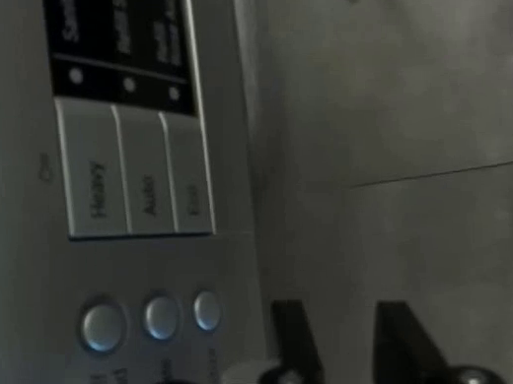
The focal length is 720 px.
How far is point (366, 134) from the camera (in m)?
0.942
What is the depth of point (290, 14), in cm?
98.6
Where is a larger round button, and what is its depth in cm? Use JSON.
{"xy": [104, 317], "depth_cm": 15.0}
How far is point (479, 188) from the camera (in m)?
0.876
